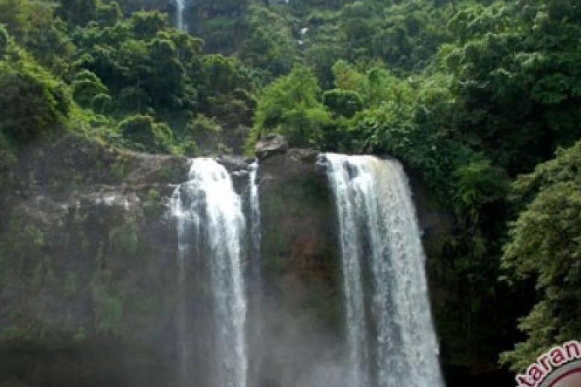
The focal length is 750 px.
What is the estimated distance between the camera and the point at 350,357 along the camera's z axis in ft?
80.6

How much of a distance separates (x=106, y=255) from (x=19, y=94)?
23.4ft

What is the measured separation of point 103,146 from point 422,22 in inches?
1273

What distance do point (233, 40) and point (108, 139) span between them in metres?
34.9

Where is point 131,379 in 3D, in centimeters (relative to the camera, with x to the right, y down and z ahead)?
(-532, 621, 2454)

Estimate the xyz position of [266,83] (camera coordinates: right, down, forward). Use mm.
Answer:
(-1788, -8126, 55482)

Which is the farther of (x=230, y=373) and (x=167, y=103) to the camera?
(x=167, y=103)

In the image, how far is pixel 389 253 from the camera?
1016 inches

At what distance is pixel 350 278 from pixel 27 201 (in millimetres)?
11452

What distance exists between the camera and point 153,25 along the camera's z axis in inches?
1904

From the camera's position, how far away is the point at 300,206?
1012 inches

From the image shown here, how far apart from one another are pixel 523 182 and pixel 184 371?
12418mm

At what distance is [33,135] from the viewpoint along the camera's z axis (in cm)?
2691

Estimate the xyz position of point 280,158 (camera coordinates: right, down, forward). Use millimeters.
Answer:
(-354, -1224, 26519)

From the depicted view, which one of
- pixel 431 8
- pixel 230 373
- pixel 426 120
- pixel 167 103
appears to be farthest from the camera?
pixel 431 8

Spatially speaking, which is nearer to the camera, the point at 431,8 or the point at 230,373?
the point at 230,373

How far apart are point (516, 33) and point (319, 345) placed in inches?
583

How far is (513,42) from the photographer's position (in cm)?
2949

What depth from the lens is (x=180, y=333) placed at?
24.5 meters

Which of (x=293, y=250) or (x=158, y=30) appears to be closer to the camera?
(x=293, y=250)

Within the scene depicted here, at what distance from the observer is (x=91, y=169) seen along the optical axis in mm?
26547

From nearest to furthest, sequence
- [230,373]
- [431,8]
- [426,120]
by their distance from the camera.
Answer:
[230,373] → [426,120] → [431,8]

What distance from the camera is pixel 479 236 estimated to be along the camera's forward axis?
26.7m
